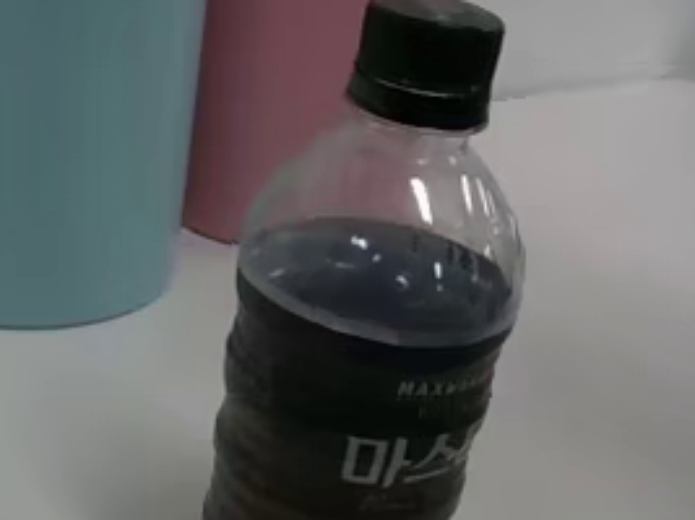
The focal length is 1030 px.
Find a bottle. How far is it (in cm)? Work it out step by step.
Position in the image: (376, 302)
Opposite edges: (234, 327), (492, 363)
Size in pixels = √((492 − 234)² + (363 − 327)²) = 260 px
True size ≈ 6.2 cm
Depth = focal length × true size ÷ size in pixels = 1030 × 6.2 ÷ 260 = 24.6 cm
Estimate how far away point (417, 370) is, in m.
0.229
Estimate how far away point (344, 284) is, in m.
0.225
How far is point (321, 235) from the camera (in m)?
0.228
